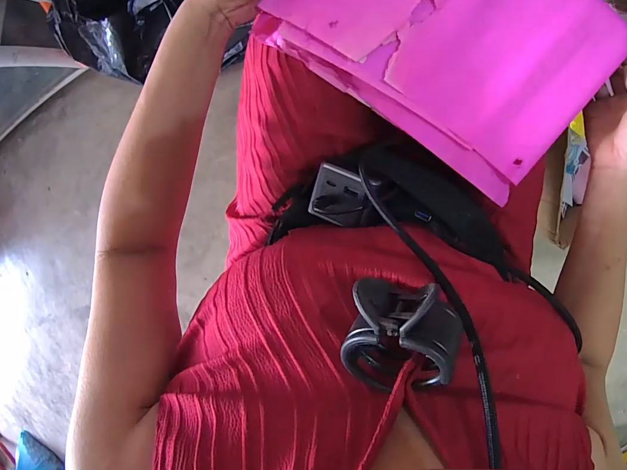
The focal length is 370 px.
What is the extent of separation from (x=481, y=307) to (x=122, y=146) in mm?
284

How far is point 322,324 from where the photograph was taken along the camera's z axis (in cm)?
17.3

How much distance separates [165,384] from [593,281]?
372 mm

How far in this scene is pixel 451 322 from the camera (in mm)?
146

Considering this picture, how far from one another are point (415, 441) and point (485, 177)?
0.243 m

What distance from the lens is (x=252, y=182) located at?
0.362 metres

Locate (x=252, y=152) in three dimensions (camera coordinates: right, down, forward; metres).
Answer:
(-0.064, -0.082, 0.357)

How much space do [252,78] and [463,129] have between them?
20.7 centimetres

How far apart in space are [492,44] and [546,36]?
2.01 inches

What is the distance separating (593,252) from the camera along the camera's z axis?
0.280m

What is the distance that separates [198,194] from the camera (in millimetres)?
810

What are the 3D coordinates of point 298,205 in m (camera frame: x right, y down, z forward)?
(-0.014, -0.026, 0.319)

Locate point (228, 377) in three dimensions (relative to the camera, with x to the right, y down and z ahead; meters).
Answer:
(-0.046, 0.068, 0.170)

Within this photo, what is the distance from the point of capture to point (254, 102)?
34.3 cm

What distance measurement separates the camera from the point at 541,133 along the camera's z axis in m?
0.266

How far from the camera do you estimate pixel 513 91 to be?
261mm

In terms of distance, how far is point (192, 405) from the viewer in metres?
0.155
